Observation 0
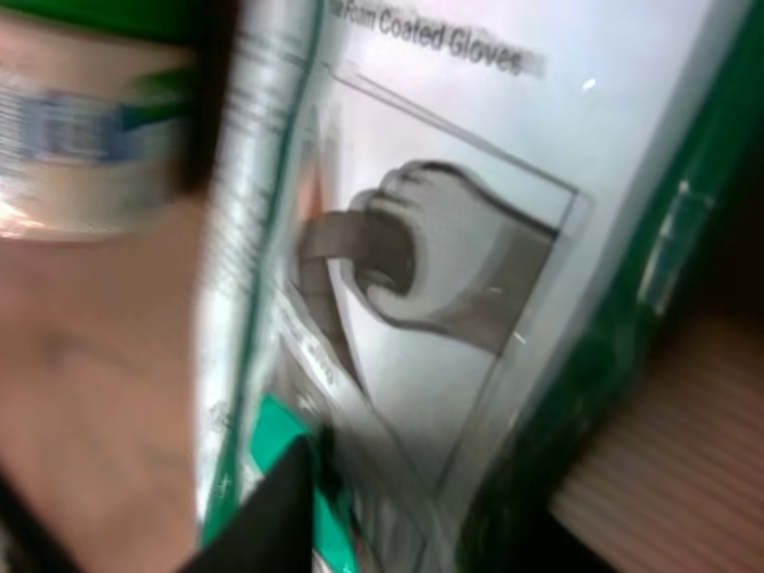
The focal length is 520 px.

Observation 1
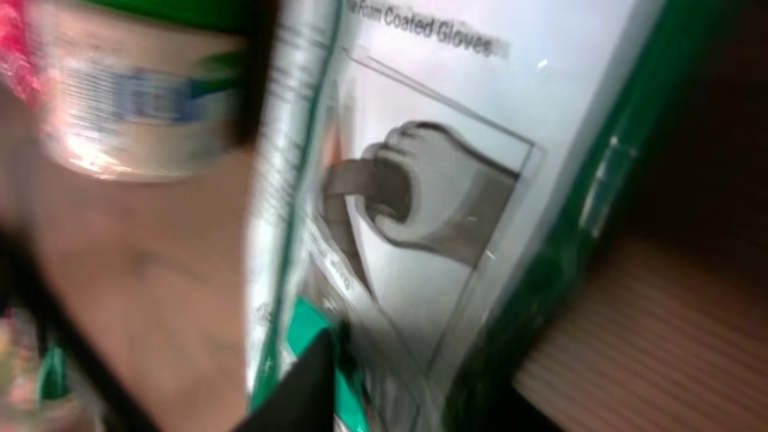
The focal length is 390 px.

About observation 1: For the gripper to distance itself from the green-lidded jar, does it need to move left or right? Right.
